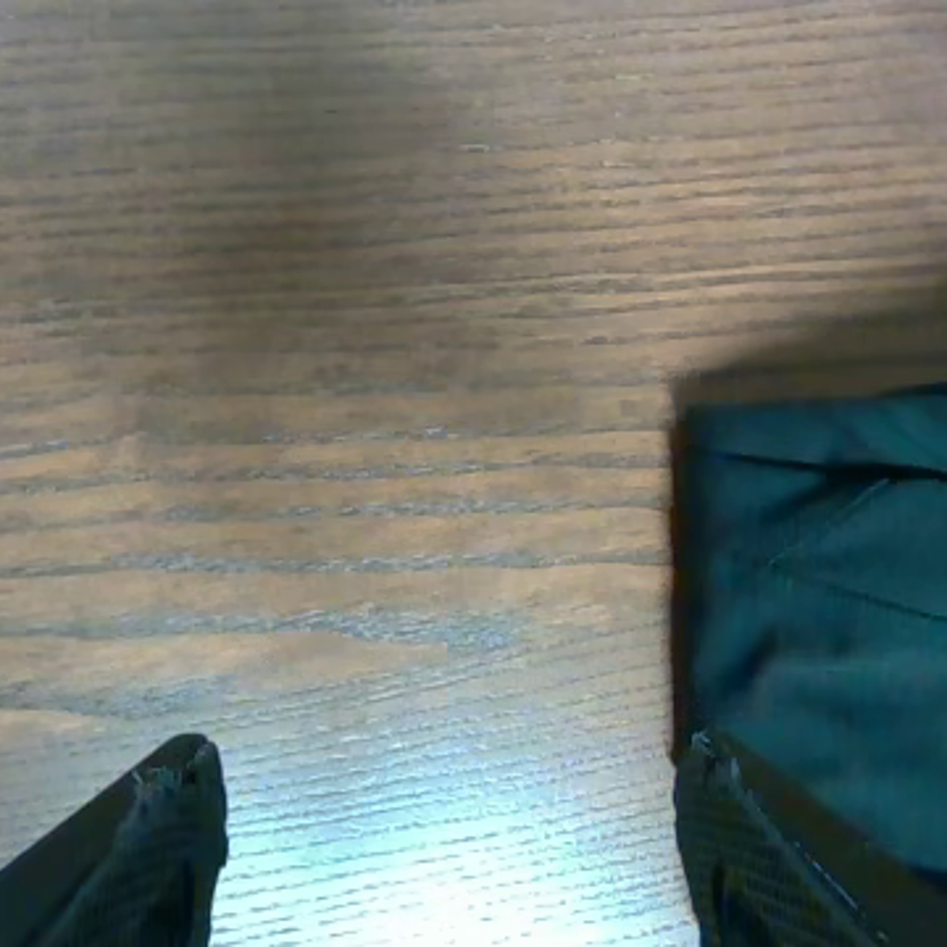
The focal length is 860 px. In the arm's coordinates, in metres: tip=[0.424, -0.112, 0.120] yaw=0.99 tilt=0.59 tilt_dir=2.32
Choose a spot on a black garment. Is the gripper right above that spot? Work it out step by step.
Black garment: pixel (940, 556)
Spot straight below the gripper: (370, 658)
Error right in the picture ~ 0.161 m
Error up in the picture ~ 0.028 m
Picture right, in the arm's axes = (cos(yaw), sin(yaw)) = (cos(0.99), sin(0.99)) = (0.549, 0.836)
Picture up, in the arm's axes = (-sin(yaw), cos(yaw)) = (-0.836, 0.549)
Move = error right * picture right + error up * picture up = 0.161 * (0.549, 0.836) + 0.028 * (-0.836, 0.549) = (0.065, 0.150) m
Target = tip + move = (0.424, -0.112) + (0.065, 0.150) = (0.489, 0.038) m
Distance to move = sqrt(0.065**2 + 0.150**2) = 0.163 m
Lined up (within 0.02 m)? 0.163 >= 0.02, so no
